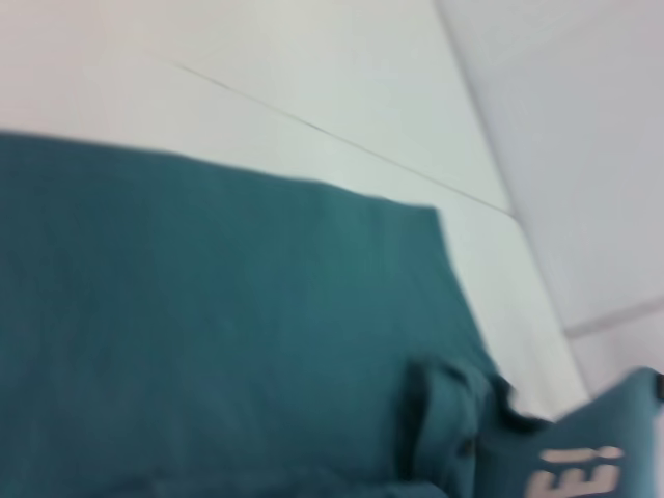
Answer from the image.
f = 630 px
From the viewpoint of this photo, the shirt at (206, 333) is 34 centimeters away.
The spot at pixel (470, 267) is at a depth of 69 centimeters.
The camera sees the spot at pixel (492, 313) at a depth of 69 centimeters.
Looking at the spot at pixel (416, 218) and the spot at pixel (651, 78), what sits nearer the lens is the spot at pixel (416, 218).
Along the camera's viewing axis, the spot at pixel (396, 27) is 82 centimeters out.
The vector from the spot at pixel (452, 60) to the shirt at (206, 333) has a length of 76 centimeters.
When the spot at pixel (452, 60) and the spot at pixel (166, 368) are compared by camera distance, the farther is the spot at pixel (452, 60).
